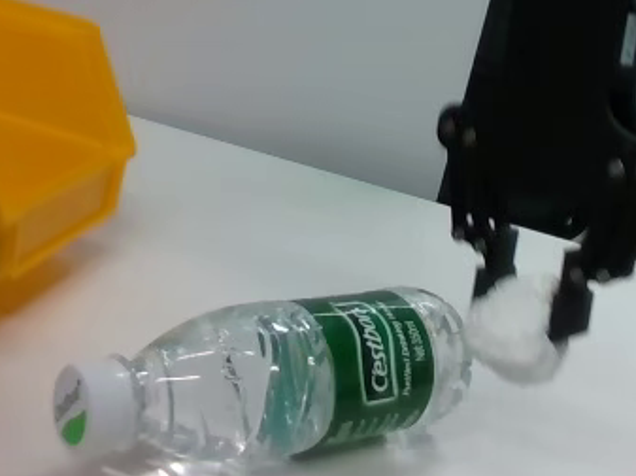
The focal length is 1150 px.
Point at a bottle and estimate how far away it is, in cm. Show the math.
Position in the image: (255, 382)
Edges: (250, 304), (272, 457)
Size in the image = √((272 − 250)² + (457 − 304)²) = 155 px
Real size ≈ 5.8 cm
Distance = focal length × real size / size in the image = 1150 × 5.8 / 155 = 43.0 cm
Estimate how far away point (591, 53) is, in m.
0.369
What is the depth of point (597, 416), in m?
0.559
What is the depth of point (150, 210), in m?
0.688
